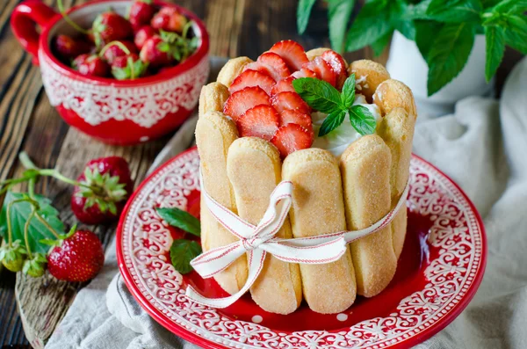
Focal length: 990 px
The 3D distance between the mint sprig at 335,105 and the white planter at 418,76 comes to 23 centimetres.
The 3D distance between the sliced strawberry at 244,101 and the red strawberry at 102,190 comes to 16 centimetres.
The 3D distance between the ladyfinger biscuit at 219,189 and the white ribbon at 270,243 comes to 4 centimetres.
